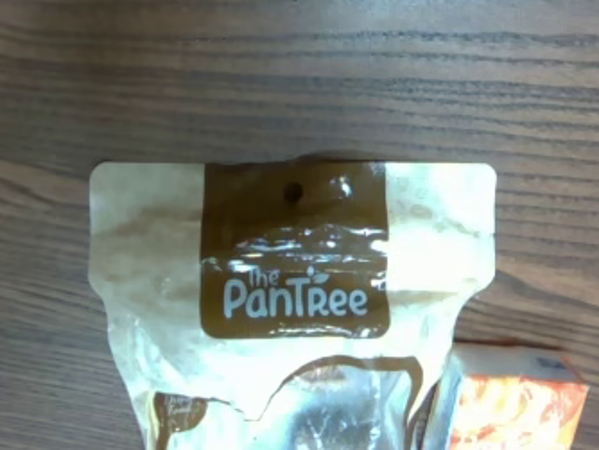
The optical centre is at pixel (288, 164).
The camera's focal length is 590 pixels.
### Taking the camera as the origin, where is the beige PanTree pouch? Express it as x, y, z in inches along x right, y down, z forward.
(0.0, 1.6, 8.4)

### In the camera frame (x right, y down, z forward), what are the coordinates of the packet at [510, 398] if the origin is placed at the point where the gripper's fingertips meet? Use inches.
(3.5, 2.3, 5.2)

